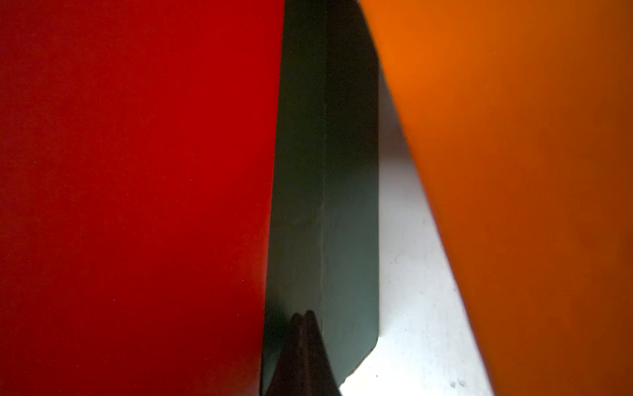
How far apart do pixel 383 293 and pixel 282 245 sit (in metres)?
0.12

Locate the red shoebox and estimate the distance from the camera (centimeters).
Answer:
(137, 171), 5.2 centimeters

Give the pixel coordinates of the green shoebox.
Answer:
[325, 171]

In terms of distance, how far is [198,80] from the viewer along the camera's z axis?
0.06 metres

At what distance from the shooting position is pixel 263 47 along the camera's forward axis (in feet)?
0.26

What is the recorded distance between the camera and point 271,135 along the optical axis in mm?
83

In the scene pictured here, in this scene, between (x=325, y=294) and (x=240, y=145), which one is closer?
(x=240, y=145)

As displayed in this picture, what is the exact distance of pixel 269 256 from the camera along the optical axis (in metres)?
0.09

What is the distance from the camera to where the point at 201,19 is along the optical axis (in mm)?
62

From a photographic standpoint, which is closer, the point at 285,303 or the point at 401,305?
the point at 285,303

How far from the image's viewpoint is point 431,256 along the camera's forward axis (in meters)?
0.15

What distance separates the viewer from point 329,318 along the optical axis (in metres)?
0.12

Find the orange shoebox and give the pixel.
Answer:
[514, 171]

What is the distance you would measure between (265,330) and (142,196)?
6.1 cm

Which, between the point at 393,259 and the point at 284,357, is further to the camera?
the point at 393,259

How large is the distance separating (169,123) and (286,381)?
0.235 feet

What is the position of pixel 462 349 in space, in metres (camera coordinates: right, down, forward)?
(0.096, 0.088, 0.138)

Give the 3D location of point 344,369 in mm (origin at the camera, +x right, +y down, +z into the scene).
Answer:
(23, 99, 136)

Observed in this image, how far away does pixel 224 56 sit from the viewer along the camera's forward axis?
2.69 inches
